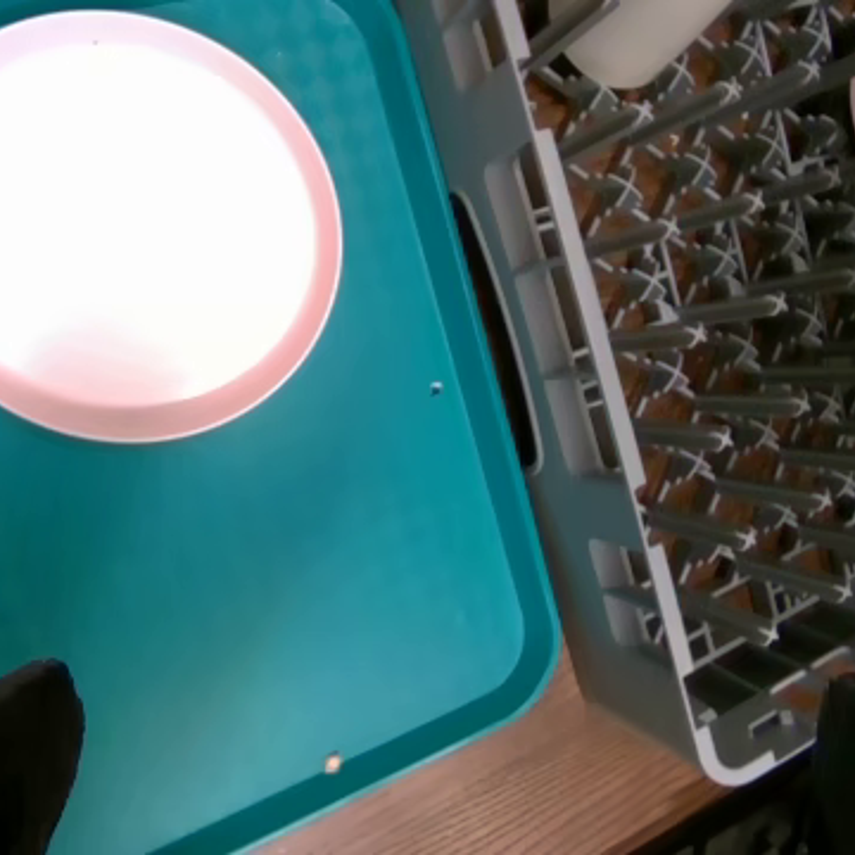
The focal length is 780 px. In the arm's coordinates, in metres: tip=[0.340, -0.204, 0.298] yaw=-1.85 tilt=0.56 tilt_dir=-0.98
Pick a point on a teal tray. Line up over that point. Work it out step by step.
Teal tray: at (271, 573)
Spot straight below the gripper: (216, 474)
Gap right in the image ≈ 0.026 m
Gap up in the image ≈ -0.051 m
Image right, in the arm's axes = (cos(yaw), sin(yaw)) = (cos(-1.85), sin(-1.85)) = (-0.276, -0.961)
Image up, in the arm's axes = (-sin(yaw), cos(yaw)) = (0.961, -0.276)
Move = gap right * image right + gap up * image up = 0.026 * (-0.276, -0.961) + (-0.051) * (0.961, -0.276) = (-0.056, -0.011) m
New position = tip + move = (0.340, -0.204) + (-0.056, -0.011) = (0.284, -0.215) m
Length of the move = sqrt((-0.056)^2 + (-0.011)^2) = 0.057 m
Lined up to begin with (within 0.02 m)? 0.057 >= 0.02, so no
